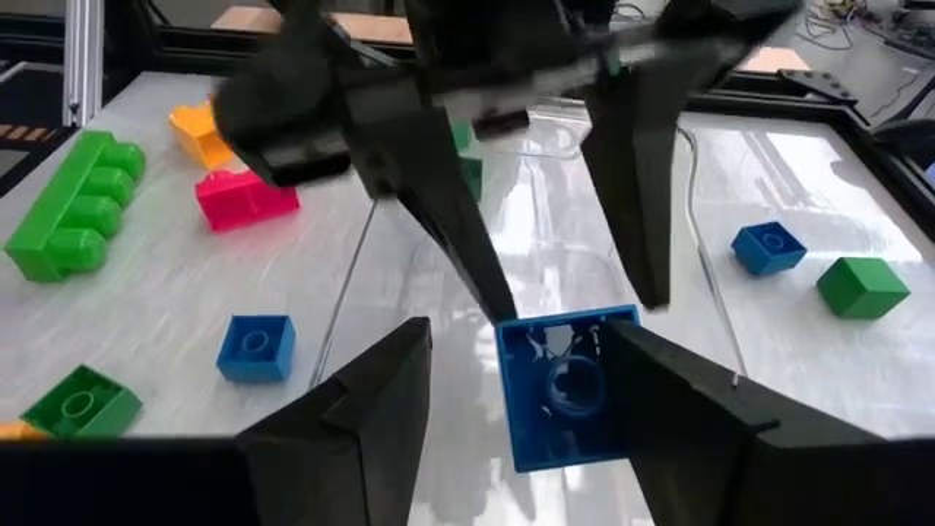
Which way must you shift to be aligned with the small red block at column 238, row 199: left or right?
left

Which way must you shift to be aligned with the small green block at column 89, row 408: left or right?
left

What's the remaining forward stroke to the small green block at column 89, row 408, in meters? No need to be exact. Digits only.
0.09

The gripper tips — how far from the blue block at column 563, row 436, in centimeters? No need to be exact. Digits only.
2

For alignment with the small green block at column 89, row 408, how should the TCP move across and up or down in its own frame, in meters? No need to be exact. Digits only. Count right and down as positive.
-0.19, 0.09

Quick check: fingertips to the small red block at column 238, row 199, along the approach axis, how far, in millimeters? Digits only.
232

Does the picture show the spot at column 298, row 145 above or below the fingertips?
above

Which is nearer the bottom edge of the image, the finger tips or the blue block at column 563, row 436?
the blue block at column 563, row 436

